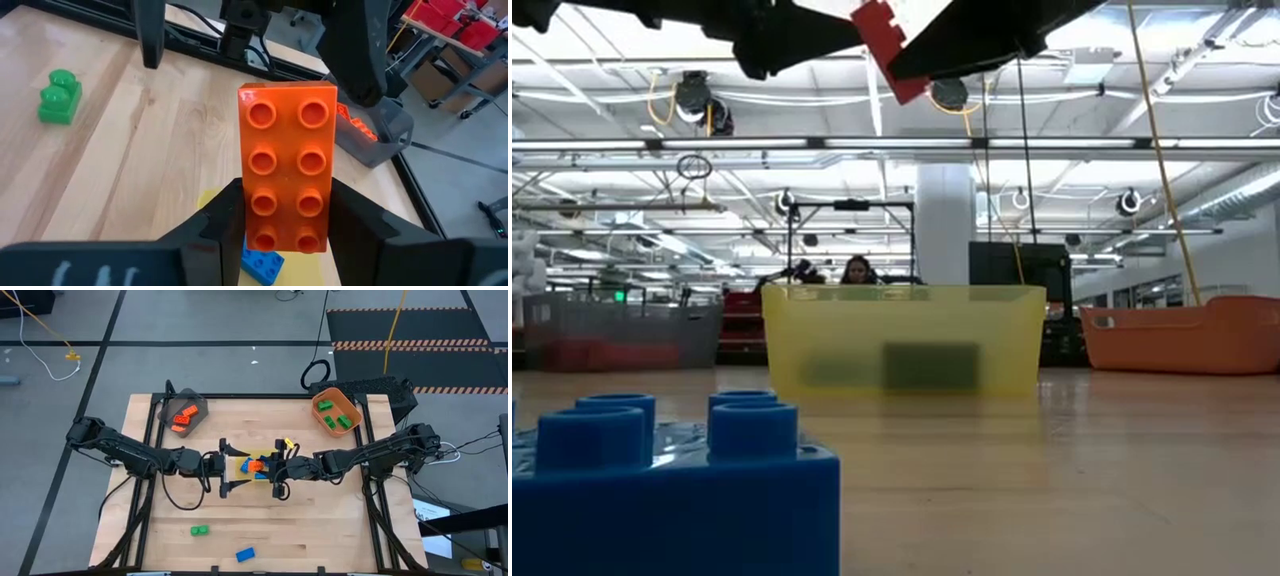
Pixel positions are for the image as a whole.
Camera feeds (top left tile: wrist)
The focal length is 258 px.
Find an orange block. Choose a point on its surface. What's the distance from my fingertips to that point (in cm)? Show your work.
Where the fingertips would meet: at (280, 188), depth ≈ 10.9 cm
Orange block: at (289, 165), depth ≈ 8.8 cm
Forward = object depth − fingertip depth = 8.8 − 10.9 = -2.1 cm
Right of the fingertips ≈ 0.1 cm
Down from the fingertips ≈ -1.1 cm
Total distance = √(forward² + right² + down²) = √((-2.1)² + 0.1² + (-1.1)²) = 2.4 cm
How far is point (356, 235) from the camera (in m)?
0.070
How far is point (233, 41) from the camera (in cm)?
49.2
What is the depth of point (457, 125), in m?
3.043
